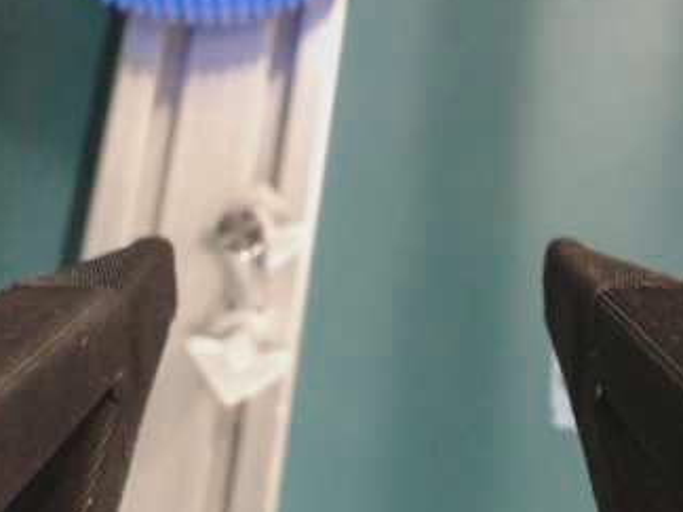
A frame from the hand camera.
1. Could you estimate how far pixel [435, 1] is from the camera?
The depth is 0.413 m.
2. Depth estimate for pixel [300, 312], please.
0.359 m.
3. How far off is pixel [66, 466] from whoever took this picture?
Close to 0.138 m.
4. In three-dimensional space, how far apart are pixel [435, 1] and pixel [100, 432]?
Around 0.294 m.
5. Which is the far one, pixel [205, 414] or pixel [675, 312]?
Pixel [205, 414] is farther.
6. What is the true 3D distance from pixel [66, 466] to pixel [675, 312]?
Roughly 0.063 m in a straight line.
